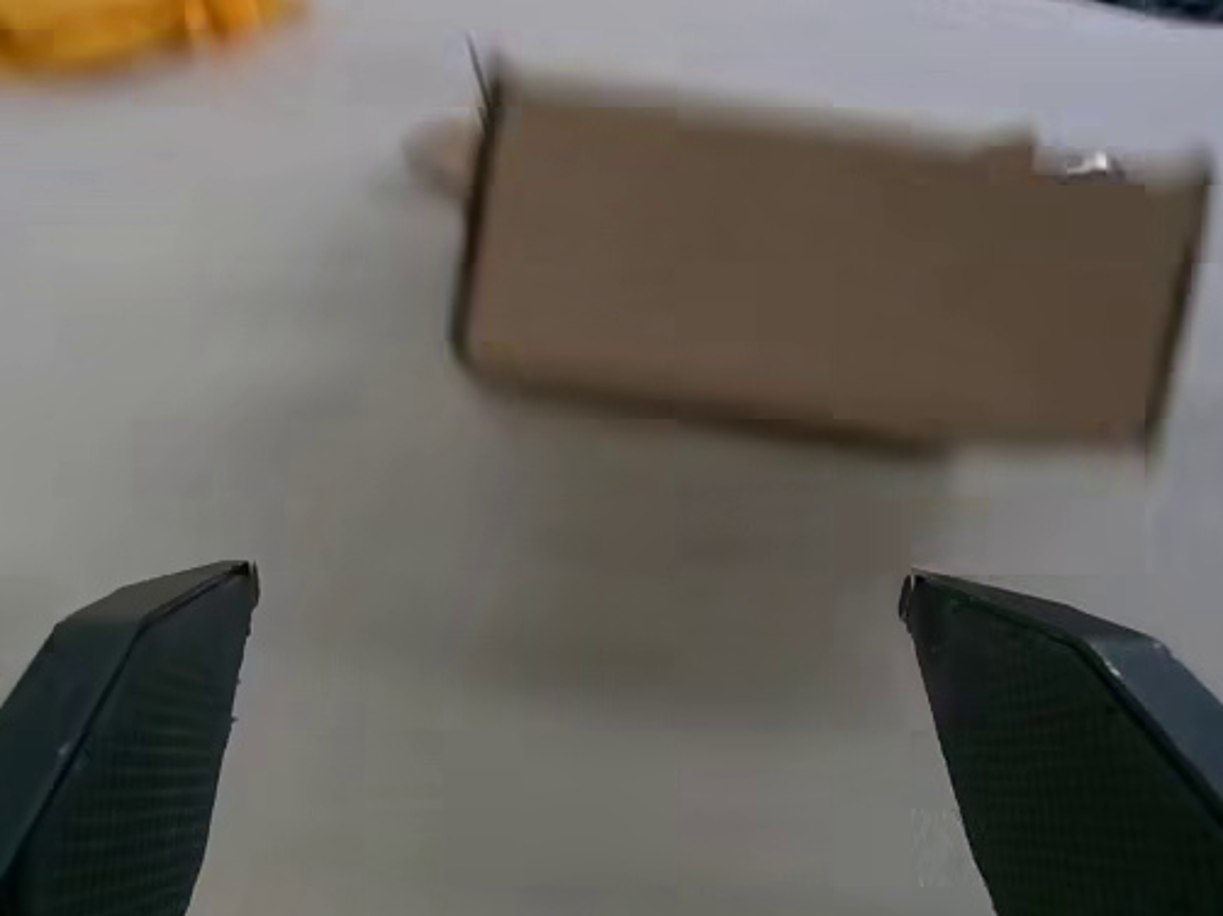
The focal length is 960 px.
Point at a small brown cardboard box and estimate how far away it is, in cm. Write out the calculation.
Pixel: (805, 232)
Edges: (469, 222), (1179, 315)
Apparent size = sqrt((1179 - 469)^2 + (315 - 222)^2) = 716 px
Actual size ≈ 13.9 cm
Depth = focal length * actual size / apparent size = 960 * 13.9 / 716 = 18.6 cm
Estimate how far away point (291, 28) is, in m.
0.476
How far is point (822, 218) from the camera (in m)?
0.183
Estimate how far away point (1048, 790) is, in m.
0.075
